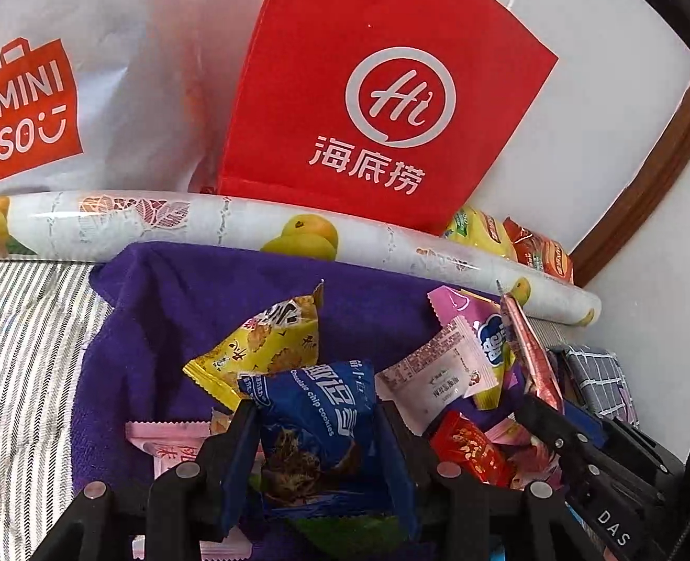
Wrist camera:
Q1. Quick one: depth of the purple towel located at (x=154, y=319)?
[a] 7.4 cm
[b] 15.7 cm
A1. b

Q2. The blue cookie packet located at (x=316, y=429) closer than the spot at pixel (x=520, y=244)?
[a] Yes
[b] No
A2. a

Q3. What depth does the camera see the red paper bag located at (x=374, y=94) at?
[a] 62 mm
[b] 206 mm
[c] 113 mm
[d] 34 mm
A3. b

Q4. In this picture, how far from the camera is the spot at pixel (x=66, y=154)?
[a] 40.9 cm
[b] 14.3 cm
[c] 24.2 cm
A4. b

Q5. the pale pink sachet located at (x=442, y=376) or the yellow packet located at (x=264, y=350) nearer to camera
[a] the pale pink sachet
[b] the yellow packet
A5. b

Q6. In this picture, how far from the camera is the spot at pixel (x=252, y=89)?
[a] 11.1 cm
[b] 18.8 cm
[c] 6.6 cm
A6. b

